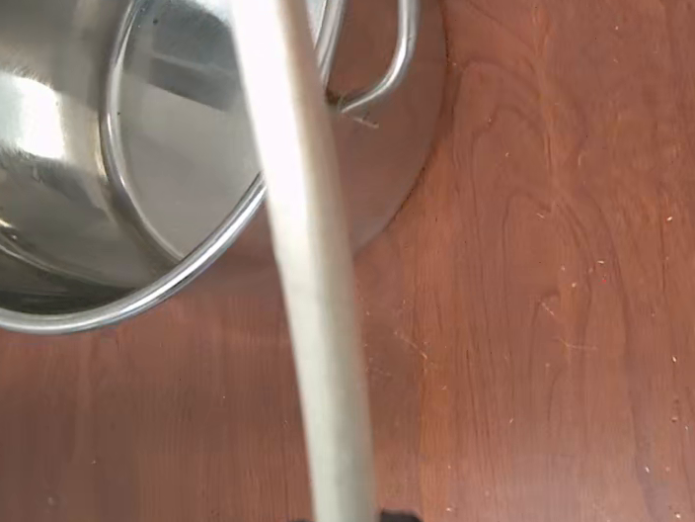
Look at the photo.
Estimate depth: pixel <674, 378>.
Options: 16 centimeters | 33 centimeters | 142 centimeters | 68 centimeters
33 centimeters
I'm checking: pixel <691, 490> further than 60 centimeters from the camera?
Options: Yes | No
No
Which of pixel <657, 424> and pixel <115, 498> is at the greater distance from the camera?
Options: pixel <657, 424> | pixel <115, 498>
pixel <115, 498>
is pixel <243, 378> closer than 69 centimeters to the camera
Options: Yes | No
Yes
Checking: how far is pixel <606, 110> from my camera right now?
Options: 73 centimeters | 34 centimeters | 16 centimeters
34 centimeters
